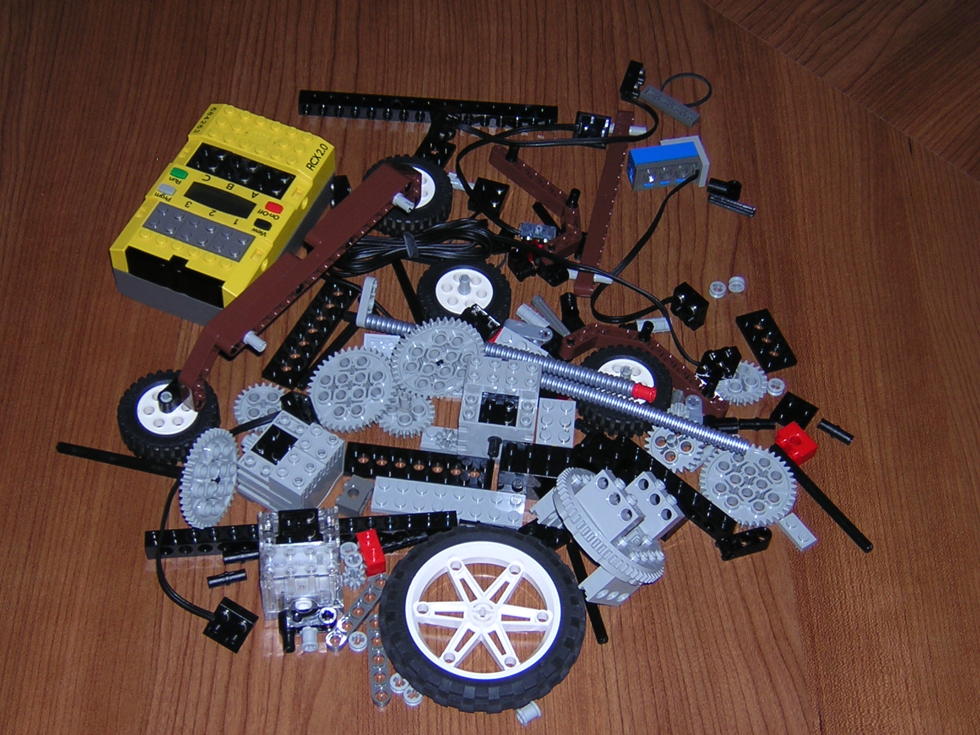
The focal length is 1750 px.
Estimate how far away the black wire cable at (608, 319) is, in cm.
80.3
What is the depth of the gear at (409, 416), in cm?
76.7
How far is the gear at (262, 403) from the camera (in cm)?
76.0
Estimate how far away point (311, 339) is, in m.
0.786
